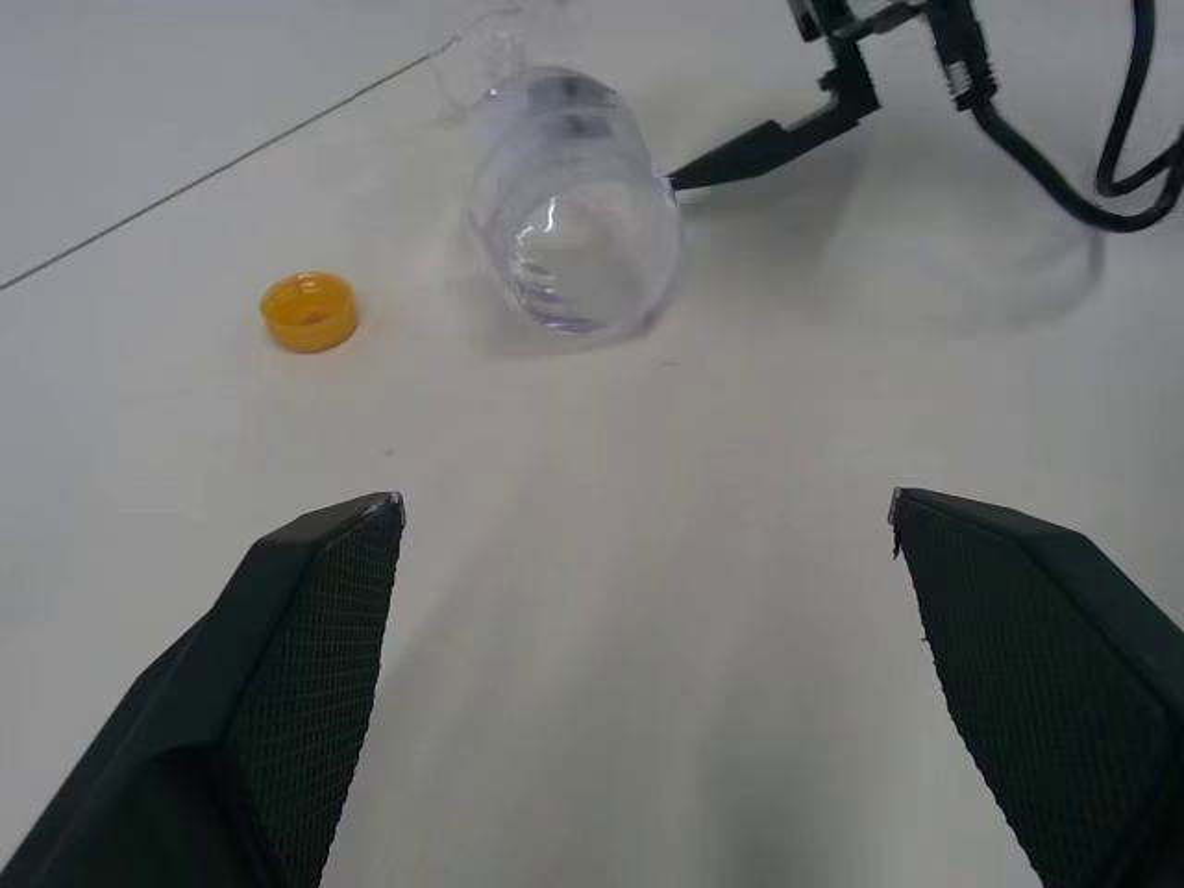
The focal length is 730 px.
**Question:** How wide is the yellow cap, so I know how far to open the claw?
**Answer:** 30 mm

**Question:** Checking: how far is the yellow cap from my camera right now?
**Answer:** 269 mm

